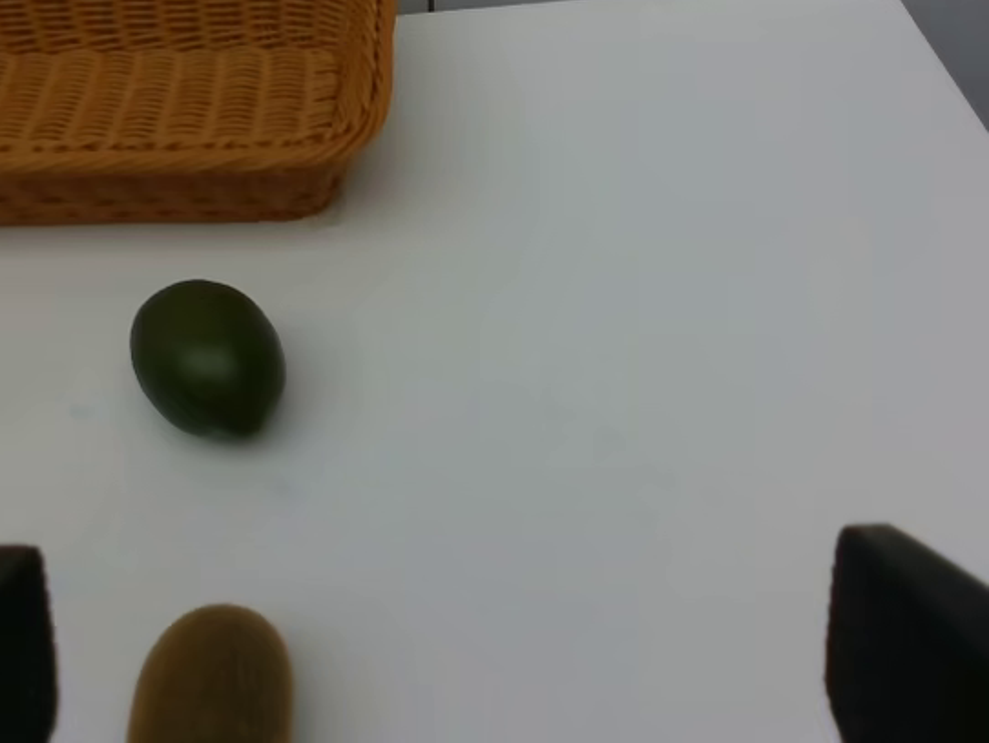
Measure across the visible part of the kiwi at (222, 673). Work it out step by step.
Real span ≈ 4.9 cm
Endpoints: (141, 673), (292, 673)
Span in the image = 292 − 141 = 151 px
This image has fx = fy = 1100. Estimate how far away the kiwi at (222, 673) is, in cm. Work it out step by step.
Distance = focal length × real span / span in the image = 1100 × 4.9 / 151 = 35.7 cm
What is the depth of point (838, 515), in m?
0.427
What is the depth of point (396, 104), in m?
0.626
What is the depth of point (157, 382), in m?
0.436
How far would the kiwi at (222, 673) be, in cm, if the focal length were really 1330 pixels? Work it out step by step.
Distance = focal length × real span / span in the image = 1330 × 4.9 / 151 = 43.2 cm
